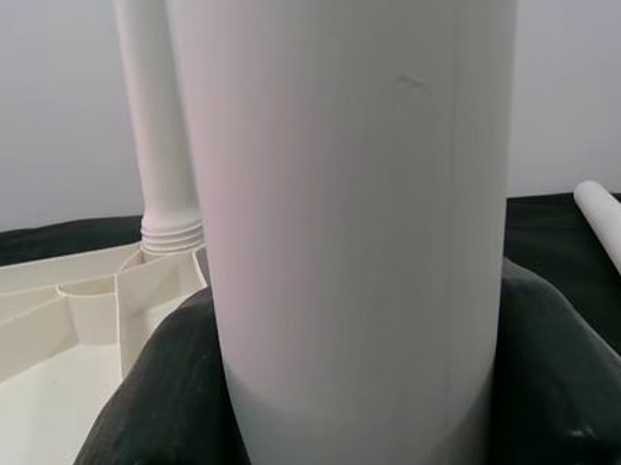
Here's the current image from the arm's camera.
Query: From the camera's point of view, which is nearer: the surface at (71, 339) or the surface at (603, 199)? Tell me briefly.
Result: Closer: the surface at (71, 339)
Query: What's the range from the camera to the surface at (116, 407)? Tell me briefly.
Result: Its depth is about 6.0 centimetres.
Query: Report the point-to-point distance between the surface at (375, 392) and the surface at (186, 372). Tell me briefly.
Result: It comes to 2.1 centimetres.
